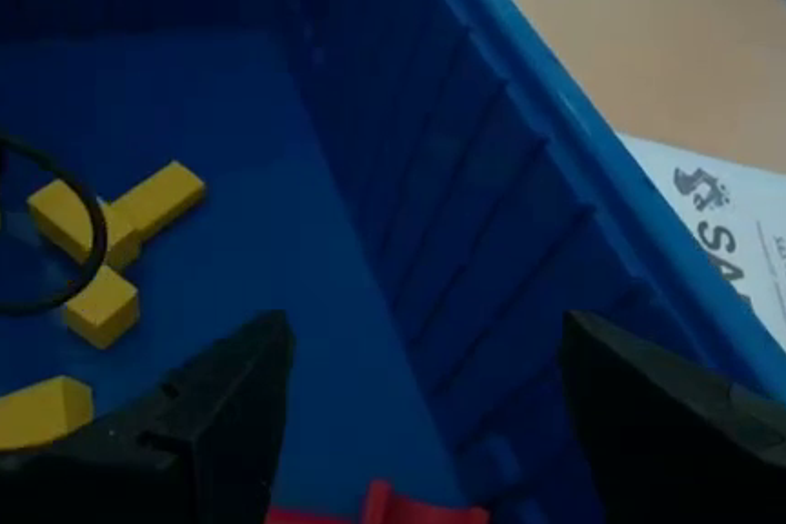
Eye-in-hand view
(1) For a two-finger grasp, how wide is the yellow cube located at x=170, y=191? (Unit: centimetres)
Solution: Just about 3.2 cm.
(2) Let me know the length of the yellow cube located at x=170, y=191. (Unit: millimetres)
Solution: It's 52 mm long.
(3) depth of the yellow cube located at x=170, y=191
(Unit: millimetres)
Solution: Roughly 381 mm.
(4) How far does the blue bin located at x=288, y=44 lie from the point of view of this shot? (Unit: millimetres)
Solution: Estimated at 487 mm.
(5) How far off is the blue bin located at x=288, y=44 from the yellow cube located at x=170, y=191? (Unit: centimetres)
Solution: It's about 17.8 cm.
